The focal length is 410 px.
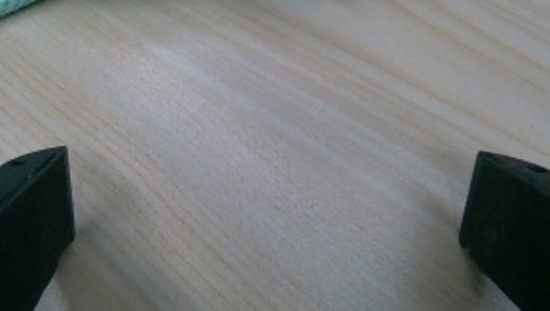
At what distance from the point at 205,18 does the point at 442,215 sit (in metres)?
0.087

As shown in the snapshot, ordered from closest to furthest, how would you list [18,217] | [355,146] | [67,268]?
[18,217] < [67,268] < [355,146]

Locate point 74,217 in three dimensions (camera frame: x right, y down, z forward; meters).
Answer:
(-0.049, 0.015, 0.097)

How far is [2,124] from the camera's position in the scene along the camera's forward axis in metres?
0.104

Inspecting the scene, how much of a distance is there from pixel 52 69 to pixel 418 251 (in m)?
0.110

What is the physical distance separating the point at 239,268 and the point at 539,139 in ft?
0.287

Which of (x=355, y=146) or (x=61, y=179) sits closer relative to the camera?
(x=61, y=179)

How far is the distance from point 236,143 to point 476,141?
0.064 metres

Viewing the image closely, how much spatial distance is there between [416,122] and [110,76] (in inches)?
3.41

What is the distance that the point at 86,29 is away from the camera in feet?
0.391

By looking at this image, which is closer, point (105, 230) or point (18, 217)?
point (18, 217)

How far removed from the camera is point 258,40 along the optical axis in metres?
0.124

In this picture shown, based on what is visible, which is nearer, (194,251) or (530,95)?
(194,251)

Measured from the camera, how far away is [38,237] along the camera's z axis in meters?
0.062

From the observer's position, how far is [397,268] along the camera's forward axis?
0.331 feet

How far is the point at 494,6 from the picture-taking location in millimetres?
138

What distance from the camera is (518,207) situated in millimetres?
78

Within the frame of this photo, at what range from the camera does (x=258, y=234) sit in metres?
0.100

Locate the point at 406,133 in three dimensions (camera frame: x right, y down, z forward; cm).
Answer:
(3.5, -0.6, 11.6)

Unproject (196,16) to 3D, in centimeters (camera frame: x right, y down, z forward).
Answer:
(-2.5, -4.4, 12.5)

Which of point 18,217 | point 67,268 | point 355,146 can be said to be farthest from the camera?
point 355,146

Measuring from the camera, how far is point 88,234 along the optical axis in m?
0.096

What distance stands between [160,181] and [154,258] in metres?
0.019
